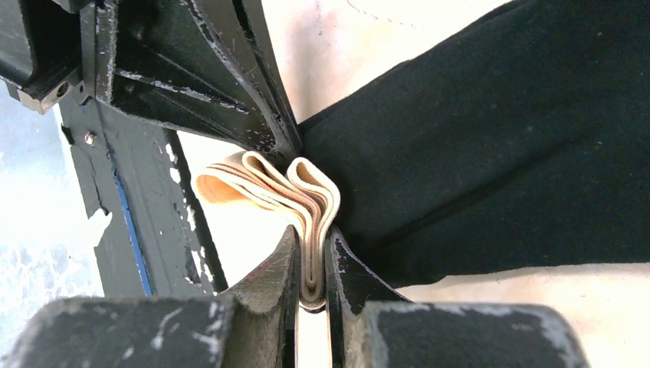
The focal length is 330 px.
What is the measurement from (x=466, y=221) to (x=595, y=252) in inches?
1.57

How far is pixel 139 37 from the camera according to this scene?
0.113 m

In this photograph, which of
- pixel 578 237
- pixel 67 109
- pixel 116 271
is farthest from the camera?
pixel 67 109

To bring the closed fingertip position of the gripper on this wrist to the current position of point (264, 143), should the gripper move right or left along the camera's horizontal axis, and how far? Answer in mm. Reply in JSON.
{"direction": "left", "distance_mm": 23}

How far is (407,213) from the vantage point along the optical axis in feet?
0.418

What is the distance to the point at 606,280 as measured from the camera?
0.363 feet

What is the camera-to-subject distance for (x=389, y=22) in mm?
147

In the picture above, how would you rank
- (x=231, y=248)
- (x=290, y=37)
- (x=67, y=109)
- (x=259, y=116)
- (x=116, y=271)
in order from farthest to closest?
(x=67, y=109) → (x=116, y=271) → (x=231, y=248) → (x=290, y=37) → (x=259, y=116)

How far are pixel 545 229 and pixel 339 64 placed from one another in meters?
0.111

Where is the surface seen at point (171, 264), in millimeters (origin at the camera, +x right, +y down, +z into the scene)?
(-104, 53, 223)

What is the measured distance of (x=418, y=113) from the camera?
0.124 meters

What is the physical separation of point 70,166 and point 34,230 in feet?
0.304

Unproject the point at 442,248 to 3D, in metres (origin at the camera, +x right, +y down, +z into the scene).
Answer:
(0.044, 0.023, 0.125)

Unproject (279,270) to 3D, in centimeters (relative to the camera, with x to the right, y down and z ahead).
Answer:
(-1.3, 2.3, 9.2)

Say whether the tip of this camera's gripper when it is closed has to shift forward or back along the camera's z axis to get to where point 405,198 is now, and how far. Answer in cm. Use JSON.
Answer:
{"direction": "back", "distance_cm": 2.1}

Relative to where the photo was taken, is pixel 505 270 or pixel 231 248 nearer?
pixel 505 270

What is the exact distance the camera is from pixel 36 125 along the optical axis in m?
0.318

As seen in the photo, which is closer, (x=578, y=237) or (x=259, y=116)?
(x=578, y=237)

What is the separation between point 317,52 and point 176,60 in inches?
2.81

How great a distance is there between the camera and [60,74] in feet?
0.363

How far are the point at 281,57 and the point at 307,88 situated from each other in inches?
0.99

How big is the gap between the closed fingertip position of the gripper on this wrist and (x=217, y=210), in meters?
0.083

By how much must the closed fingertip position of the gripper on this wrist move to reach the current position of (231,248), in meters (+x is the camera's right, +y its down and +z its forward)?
(-0.052, 0.017, 0.049)

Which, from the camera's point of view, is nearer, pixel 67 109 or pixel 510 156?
pixel 510 156

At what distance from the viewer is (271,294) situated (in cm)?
7.6

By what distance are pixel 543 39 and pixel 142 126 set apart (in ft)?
0.793

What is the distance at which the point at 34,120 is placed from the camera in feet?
1.052
